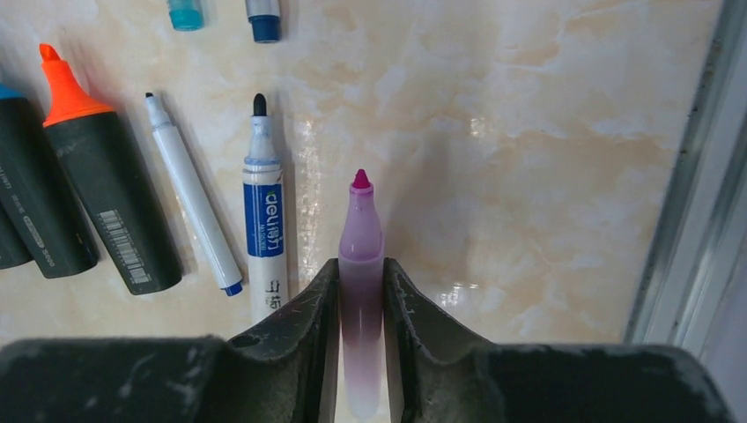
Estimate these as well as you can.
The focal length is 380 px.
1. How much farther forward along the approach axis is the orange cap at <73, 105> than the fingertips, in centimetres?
~3.9 cm.
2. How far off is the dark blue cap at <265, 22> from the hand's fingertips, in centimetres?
~9.3 cm.
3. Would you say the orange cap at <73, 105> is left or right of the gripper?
Left.
